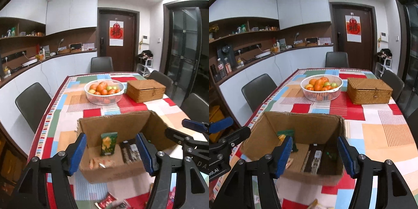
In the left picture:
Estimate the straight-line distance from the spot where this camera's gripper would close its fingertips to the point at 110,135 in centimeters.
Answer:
13.9

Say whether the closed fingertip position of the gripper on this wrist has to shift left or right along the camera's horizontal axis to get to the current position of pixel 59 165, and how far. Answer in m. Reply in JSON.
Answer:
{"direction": "left", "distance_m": 0.044}

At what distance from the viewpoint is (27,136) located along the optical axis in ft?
2.685

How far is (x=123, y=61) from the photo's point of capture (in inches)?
90.76

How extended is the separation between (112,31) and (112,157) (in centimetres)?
244.6

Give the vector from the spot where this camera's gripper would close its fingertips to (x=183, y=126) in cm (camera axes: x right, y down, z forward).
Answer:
(15.0, 0.2, 2.1)

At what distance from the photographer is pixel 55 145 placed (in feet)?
1.150

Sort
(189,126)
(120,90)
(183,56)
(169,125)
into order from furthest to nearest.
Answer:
(183,56), (120,90), (169,125), (189,126)

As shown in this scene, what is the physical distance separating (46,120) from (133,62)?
2336mm

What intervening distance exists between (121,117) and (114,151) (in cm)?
12.0

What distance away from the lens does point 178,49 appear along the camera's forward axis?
1140mm

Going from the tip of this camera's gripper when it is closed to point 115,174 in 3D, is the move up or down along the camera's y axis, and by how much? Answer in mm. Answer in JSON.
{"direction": "down", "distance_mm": 118}

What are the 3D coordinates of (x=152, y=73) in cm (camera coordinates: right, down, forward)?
(50.7, -34.2, 94.5)

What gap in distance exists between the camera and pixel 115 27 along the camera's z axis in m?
1.793

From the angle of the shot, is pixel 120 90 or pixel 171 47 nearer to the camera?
pixel 120 90

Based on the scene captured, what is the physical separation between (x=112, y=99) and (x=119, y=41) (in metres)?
2.095

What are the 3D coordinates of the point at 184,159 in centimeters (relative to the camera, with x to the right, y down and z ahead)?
(6.4, 4.3, 5.0)

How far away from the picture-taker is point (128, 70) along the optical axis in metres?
2.449

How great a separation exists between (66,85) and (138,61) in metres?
1.938

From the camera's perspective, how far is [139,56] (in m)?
1.996

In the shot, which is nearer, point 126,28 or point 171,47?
point 171,47

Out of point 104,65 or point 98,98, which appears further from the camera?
point 104,65

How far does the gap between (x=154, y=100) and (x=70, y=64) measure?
1.710m

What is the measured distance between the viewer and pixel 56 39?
64.01 inches

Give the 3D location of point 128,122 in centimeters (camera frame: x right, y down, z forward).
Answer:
(7.1, 5.3, 29.2)

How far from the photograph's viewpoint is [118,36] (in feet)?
6.331

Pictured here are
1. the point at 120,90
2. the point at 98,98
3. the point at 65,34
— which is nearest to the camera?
the point at 98,98
